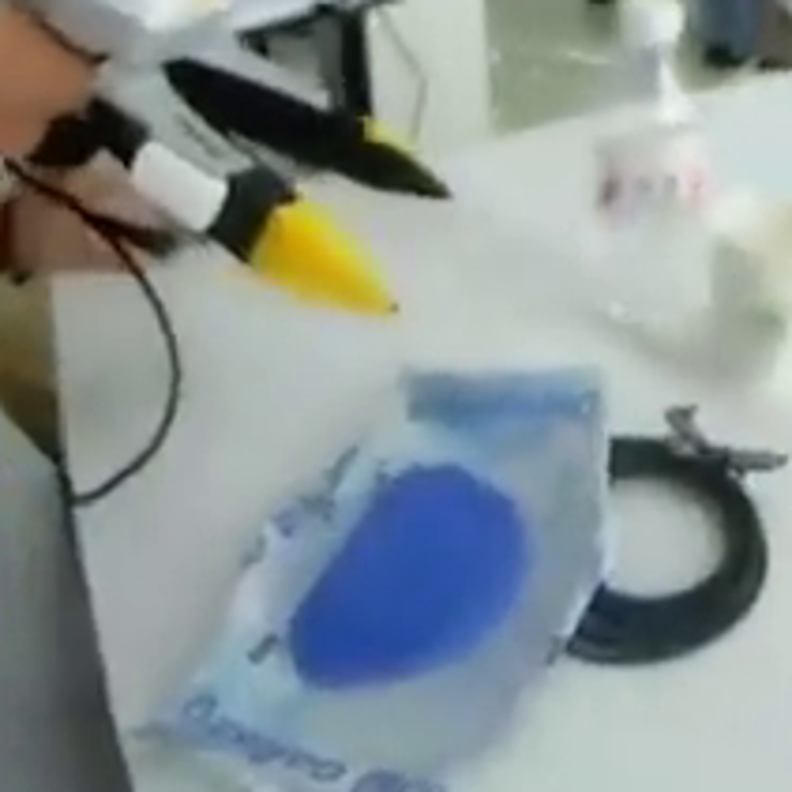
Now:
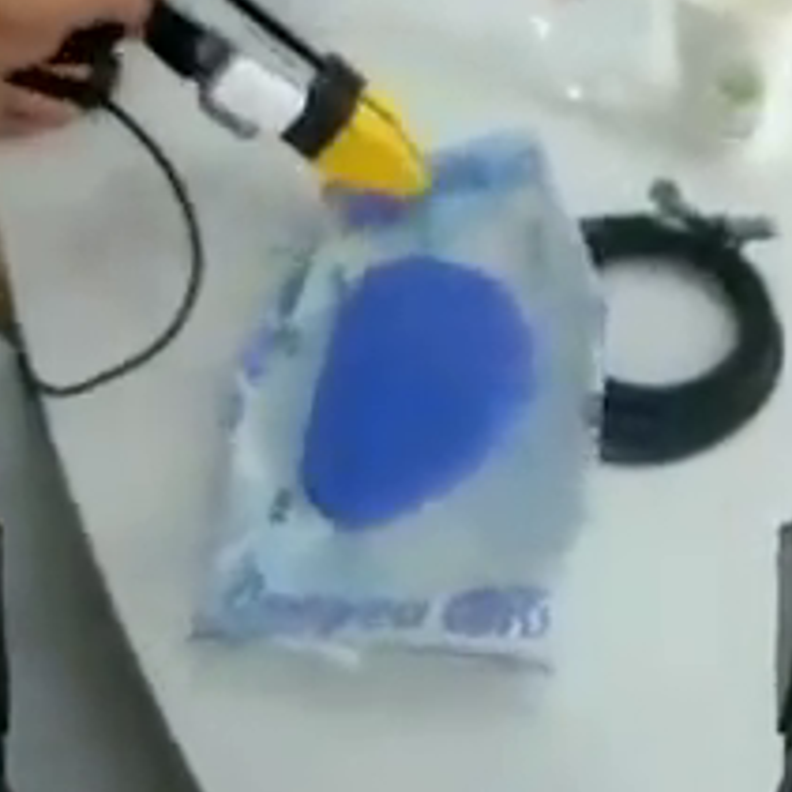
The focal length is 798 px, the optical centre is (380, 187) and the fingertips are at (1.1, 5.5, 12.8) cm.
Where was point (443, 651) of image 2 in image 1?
out of view
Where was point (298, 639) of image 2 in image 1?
[226, 760]
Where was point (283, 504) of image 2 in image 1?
[265, 648]
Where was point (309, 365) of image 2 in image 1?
[334, 537]
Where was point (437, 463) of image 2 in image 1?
[417, 648]
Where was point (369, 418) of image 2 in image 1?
[369, 594]
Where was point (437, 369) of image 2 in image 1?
[442, 563]
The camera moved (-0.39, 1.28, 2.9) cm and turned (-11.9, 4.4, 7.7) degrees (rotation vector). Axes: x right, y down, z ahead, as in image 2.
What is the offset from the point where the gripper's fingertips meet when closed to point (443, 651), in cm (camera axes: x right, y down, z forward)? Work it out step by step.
Same point in image 1: out of view, so can't triangulate
Depth by eye ~ 18.0 cm
Right of the camera ~ 1.6 cm
Down from the camera ~ 12.0 cm
Offset = (right, down, depth) - fingertips = (1.6, 12.0, 18.0) - (1.1, 5.5, 12.8) = (0.5, 6.5, 5.2) cm
Between the fingers? no
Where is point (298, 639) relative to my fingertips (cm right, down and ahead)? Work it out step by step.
Same point in image 1: (226, 760)
Lens distortion: too large to triangulate
Depth by eye ~ 18.8 cm
Right of the camera ~ -2.2 cm
Down from the camera ~ 12.1 cm
Offset = (right, down, depth) - fingertips = (-2.2, 12.1, 18.8) - (1.1, 5.5, 12.8) = (-3.3, 6.6, 6.0) cm
Between the fingers? no
